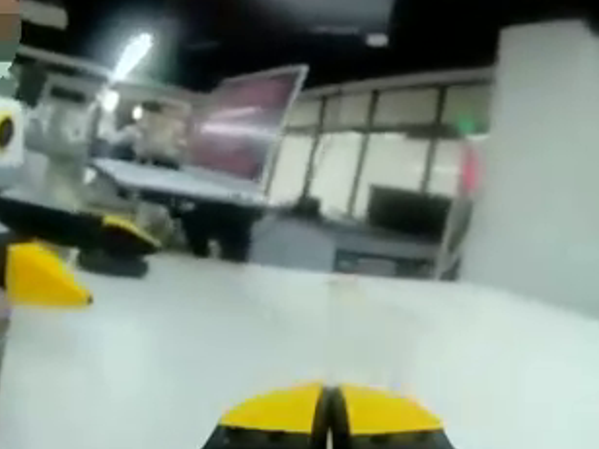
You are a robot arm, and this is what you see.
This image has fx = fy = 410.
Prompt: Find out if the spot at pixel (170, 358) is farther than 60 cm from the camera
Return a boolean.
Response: false

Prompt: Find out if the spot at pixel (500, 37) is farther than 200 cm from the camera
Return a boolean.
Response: true

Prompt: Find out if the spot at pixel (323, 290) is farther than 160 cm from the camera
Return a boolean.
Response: false

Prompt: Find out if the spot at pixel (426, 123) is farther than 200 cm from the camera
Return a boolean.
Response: true

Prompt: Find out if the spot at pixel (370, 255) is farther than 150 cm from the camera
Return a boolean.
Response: true

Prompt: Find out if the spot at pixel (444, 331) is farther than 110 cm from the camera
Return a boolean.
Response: false

